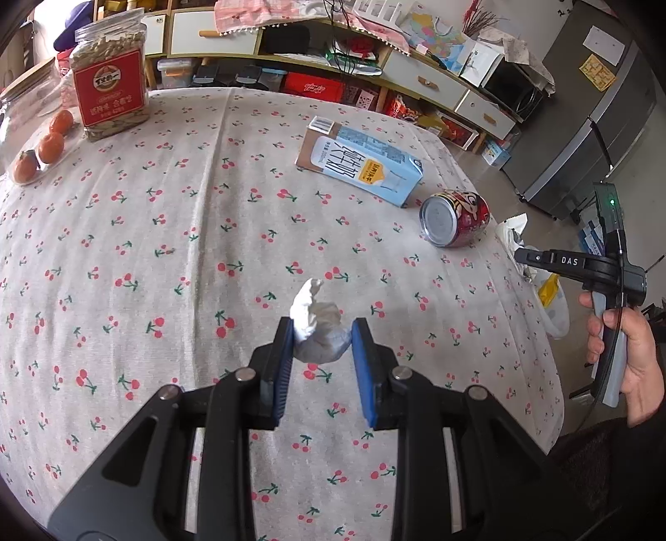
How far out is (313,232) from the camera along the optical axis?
212 millimetres

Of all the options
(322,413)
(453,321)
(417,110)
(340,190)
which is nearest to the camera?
(322,413)

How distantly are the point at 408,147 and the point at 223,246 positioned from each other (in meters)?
0.311

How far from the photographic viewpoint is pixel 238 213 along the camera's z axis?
198 mm

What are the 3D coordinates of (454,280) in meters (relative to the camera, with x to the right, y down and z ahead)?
(0.133, 0.019, 0.233)

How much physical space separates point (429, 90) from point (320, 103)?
101.8 cm

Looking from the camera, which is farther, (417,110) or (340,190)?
(417,110)

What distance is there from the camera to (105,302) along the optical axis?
4.92 inches

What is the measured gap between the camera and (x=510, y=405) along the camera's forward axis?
172 mm

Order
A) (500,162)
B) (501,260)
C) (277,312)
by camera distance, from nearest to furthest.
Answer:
(277,312)
(501,260)
(500,162)

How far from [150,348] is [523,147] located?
78.56 inches

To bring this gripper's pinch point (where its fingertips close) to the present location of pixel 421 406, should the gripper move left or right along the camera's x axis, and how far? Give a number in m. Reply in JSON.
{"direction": "right", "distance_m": 0.028}

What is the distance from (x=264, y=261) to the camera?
18.4 cm

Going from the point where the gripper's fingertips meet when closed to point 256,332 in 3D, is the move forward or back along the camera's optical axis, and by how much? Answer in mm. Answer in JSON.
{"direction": "forward", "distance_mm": 25}

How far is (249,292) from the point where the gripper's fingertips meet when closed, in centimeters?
6.3

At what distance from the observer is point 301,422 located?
0.134 metres

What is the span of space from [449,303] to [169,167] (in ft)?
0.952

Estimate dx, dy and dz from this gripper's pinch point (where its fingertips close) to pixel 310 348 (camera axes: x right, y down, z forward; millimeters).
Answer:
(-5, 5, -17)

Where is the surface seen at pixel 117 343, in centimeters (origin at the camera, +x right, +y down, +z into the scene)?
(-12.8, 5.1, 11.6)

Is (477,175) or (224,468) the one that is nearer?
(224,468)

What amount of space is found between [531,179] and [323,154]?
1725mm

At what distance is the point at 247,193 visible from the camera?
0.212m

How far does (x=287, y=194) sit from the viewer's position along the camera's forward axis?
0.225 m

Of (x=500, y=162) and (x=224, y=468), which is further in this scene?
(x=500, y=162)

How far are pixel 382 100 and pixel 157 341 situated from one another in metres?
1.332

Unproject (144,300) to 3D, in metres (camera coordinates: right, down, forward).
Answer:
(-0.116, 0.025, 0.137)

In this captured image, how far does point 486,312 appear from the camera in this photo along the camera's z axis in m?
0.224
